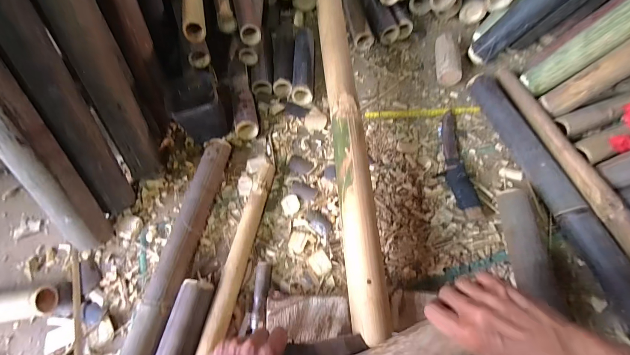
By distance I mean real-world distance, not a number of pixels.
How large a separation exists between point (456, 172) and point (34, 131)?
30.32 inches

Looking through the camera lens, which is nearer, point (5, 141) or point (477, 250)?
point (5, 141)

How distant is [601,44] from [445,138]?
1.140 feet

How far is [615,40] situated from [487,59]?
0.780 ft

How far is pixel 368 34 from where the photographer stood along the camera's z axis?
80.7cm

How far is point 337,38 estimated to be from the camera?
2.077 feet

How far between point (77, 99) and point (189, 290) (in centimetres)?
38.6

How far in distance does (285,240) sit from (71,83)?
0.47 meters

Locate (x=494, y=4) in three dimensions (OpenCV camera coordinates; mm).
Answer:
(450, -435, 714)

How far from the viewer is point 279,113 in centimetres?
73.6

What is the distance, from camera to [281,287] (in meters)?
0.52

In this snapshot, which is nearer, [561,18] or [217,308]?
[217,308]

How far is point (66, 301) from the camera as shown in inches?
20.78

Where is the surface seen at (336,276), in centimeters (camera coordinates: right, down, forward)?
(4.0, 18.8, 53.3)

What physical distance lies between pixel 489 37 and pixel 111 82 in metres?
0.88

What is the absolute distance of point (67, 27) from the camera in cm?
45.5

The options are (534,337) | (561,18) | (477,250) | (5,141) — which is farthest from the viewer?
(561,18)

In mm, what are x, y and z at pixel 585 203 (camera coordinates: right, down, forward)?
(508, 48, 535)

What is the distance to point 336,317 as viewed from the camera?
0.46 metres

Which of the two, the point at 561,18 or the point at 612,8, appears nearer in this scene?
the point at 612,8

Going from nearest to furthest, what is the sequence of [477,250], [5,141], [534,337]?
[534,337]
[5,141]
[477,250]

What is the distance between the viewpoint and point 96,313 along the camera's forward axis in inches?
20.02

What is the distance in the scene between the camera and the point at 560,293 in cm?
50.9
